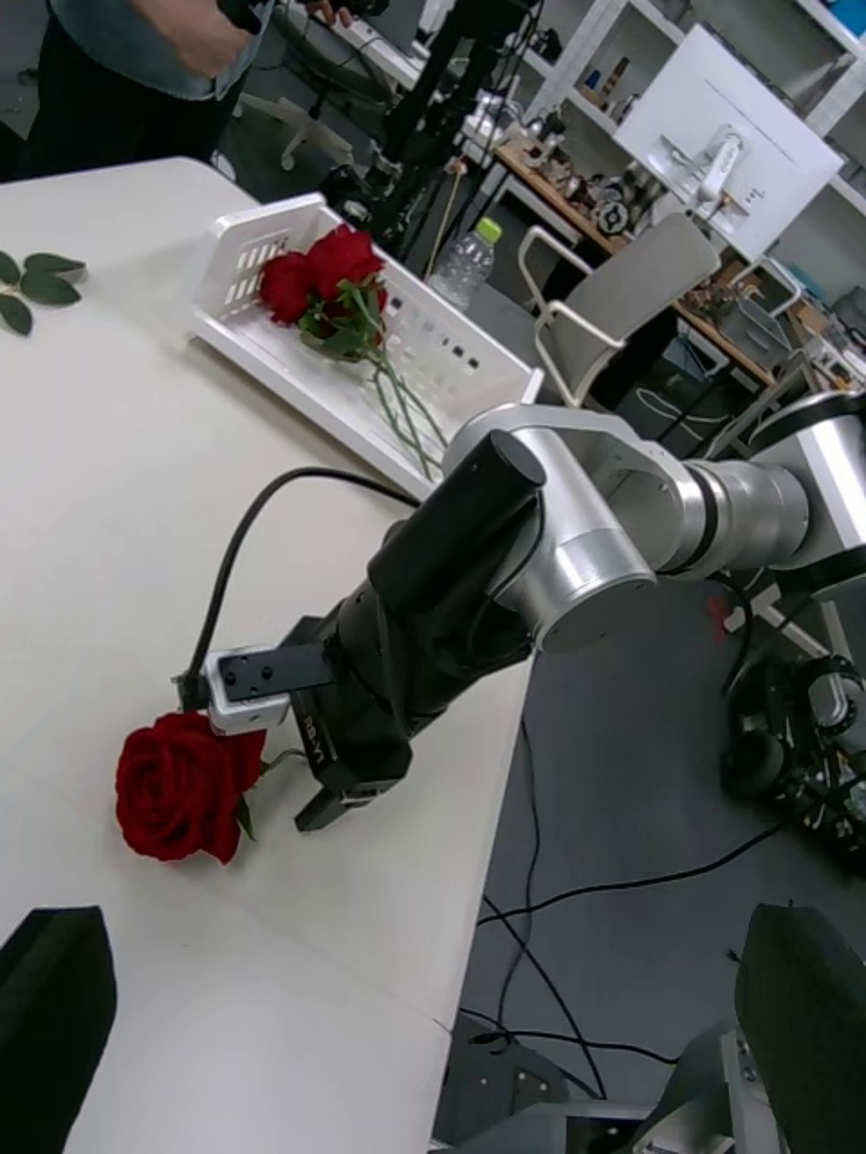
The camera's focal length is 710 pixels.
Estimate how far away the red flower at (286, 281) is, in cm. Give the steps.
Real span ≈ 7.5 cm
Endpoints: (286, 255), (286, 323)
Span in pixels = 323 − 255 = 68 px
Distance = focal length × real span ÷ span in pixels = 710 × 7.5 ÷ 68 = 78.3 cm
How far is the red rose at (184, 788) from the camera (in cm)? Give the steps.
Real span ≈ 6.9 cm
Endpoints: (118, 769), (236, 803)
Span in pixels = √((236 − 118)² + (803 − 769)²) = 123 px
Distance = focal length × real span ÷ span in pixels = 710 × 6.9 ÷ 123 = 39.8 cm
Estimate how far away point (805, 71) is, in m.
4.222
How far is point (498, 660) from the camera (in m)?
0.367
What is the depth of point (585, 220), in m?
2.720
